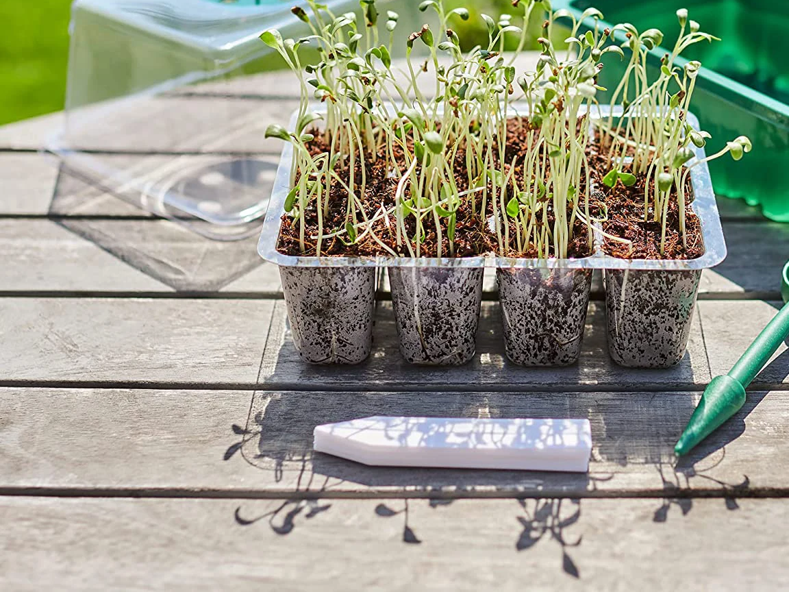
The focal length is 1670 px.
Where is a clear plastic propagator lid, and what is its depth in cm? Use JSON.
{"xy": [207, 68], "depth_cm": 73.7}
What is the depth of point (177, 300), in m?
0.672
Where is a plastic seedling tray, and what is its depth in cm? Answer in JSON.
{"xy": [521, 297], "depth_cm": 61.6}
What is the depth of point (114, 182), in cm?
76.7
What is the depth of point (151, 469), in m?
0.579
